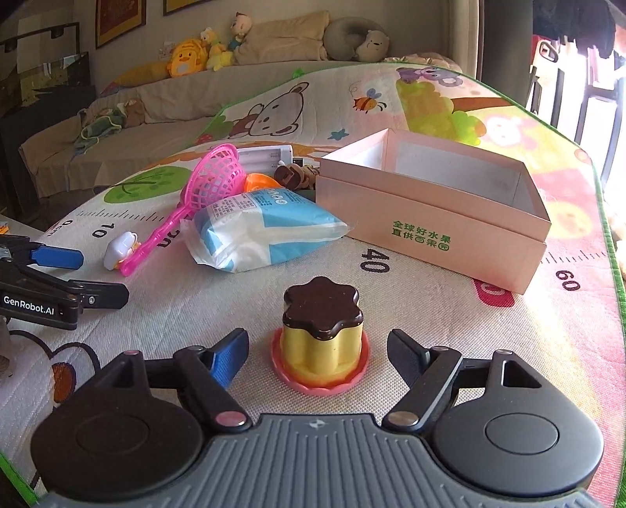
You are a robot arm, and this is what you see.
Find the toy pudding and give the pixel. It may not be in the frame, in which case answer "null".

(322, 336)

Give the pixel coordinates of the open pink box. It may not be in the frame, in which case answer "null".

(450, 219)

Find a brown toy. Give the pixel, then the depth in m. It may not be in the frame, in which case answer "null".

(292, 176), 0.292 metres

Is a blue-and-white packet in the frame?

Yes.

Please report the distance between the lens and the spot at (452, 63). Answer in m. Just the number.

0.672

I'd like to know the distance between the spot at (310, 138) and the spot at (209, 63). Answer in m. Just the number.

1.162

